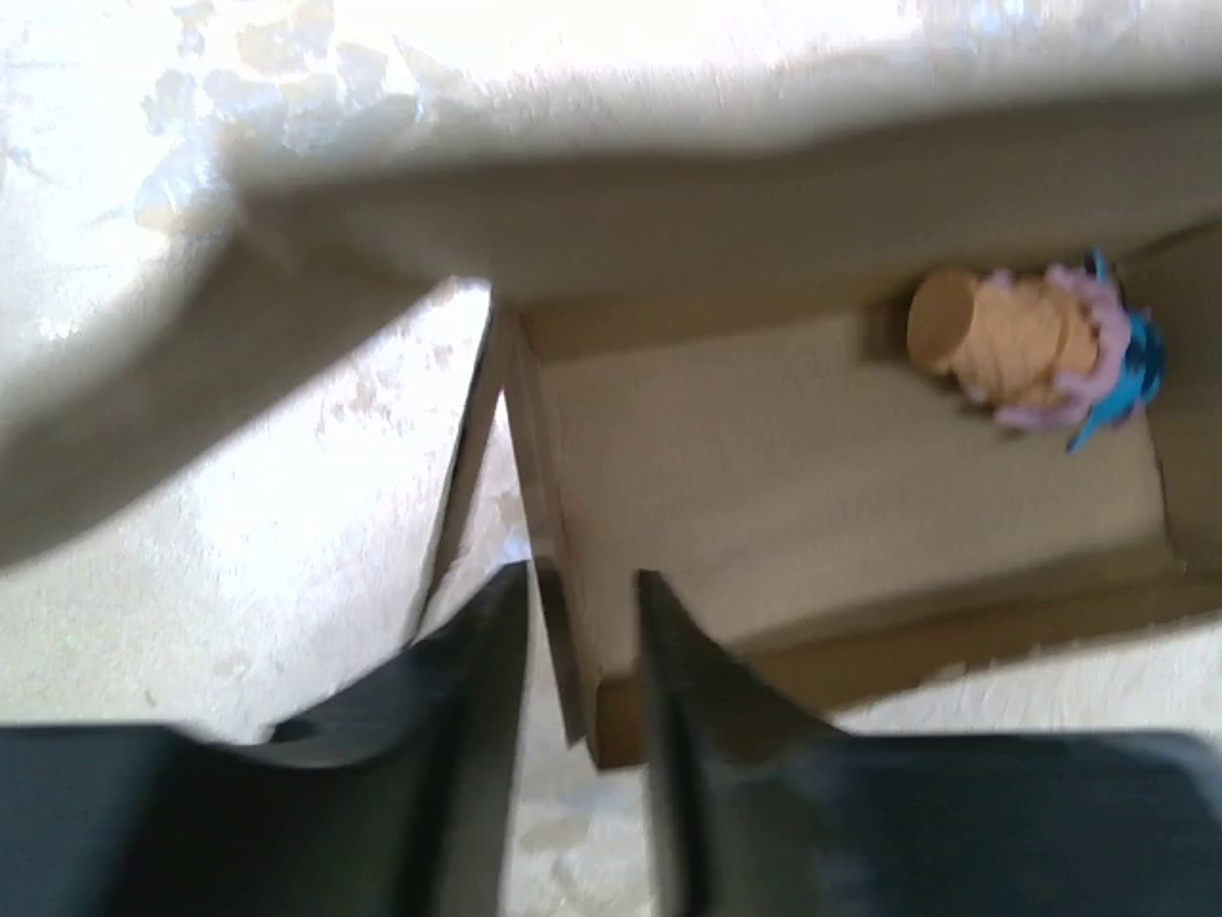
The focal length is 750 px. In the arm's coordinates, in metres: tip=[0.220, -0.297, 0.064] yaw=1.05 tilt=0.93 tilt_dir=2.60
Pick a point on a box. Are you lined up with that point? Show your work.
Box: pixel (728, 425)
Going straight down, the gripper lands at: (584, 573)
Gap right in the picture ≈ 0.039 m
Gap up in the picture ≈ 0.040 m
Picture right, in the arm's axes = (cos(yaw), sin(yaw)) = (cos(1.05), sin(1.05)) = (0.498, 0.867)
Picture up, in the arm's axes = (-sin(yaw), cos(yaw)) = (-0.867, 0.498)
Move = gap right × picture right + gap up × picture up = 0.039 × (0.498, 0.867) + 0.040 × (-0.867, 0.498) = (-0.015, 0.054) m
Target = tip + move = (0.220, -0.297) + (-0.015, 0.054) = (0.205, -0.243) m
Length of the move = √((-0.015)² + 0.054²) = 0.056 m
Lined up (within 0.02 m)? 0.056 ≥ 0.02, so no
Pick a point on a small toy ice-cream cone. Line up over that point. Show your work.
Small toy ice-cream cone: pixel (1003, 333)
Going straight down, the gripper lands at: (584, 573)
Gap right in the picture ≈ 0.099 m
Gap up in the picture ≈ 0.058 m
Picture right, in the arm's axes = (cos(yaw), sin(yaw)) = (cos(1.05), sin(1.05)) = (0.498, 0.867)
Picture up, in the arm's axes = (-sin(yaw), cos(yaw)) = (-0.867, 0.498)
Move = gap right × picture right + gap up × picture up = 0.099 × (0.498, 0.867) + 0.058 × (-0.867, 0.498) = (-0.001, 0.115) m
Target = tip + move = (0.220, -0.297) + (-0.001, 0.115) = (0.219, -0.182) m
Length of the move = √((-0.001)² + 0.115²) = 0.115 m
Lined up before the move (within 0.02 m)? 0.115 ≥ 0.02, so no
